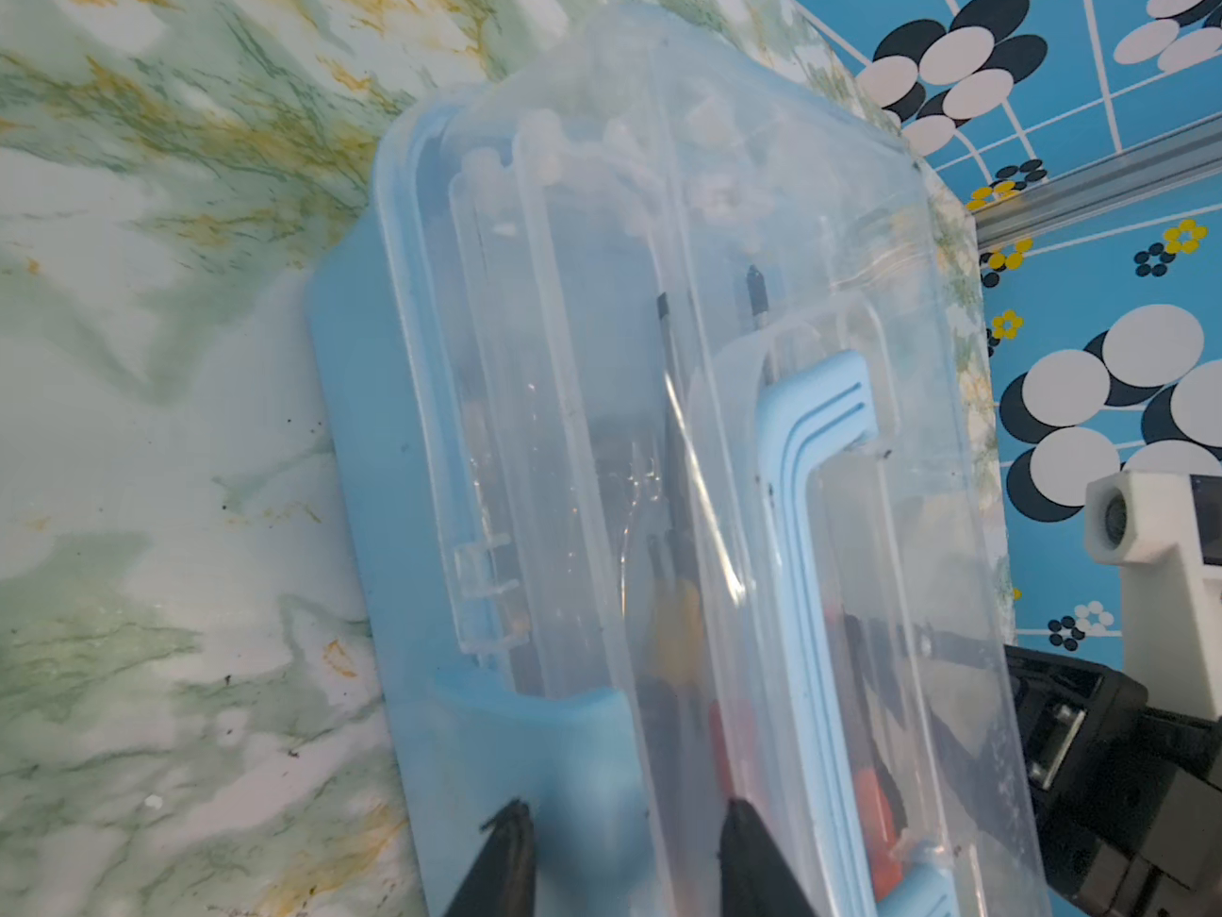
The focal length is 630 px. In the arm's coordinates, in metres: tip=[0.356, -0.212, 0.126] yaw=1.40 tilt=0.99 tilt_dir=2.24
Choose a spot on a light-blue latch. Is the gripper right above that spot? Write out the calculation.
Light-blue latch: at (583, 758)
Spot straight below the gripper: (621, 835)
Gap right in the image ≈ -0.006 m
Gap up in the image ≈ 0.010 m
Image right, in the arm's axes = (cos(yaw), sin(yaw)) = (cos(1.40), sin(1.40)) = (0.170, 0.985)
Image up, in the arm's axes = (-sin(yaw), cos(yaw)) = (-0.985, 0.170)
Move = gap right × image right + gap up × image up = -0.006 × (0.170, 0.985) + 0.010 × (-0.985, 0.170) = (-0.011, -0.004) m
Goal = tip + move = (0.356, -0.212) + (-0.011, -0.004) = (0.345, -0.216) m
Distance to move = √((-0.011)² + (-0.004)²) = 0.012 m
Lined up (within 0.02 m)? 0.012 < 0.02, so yes
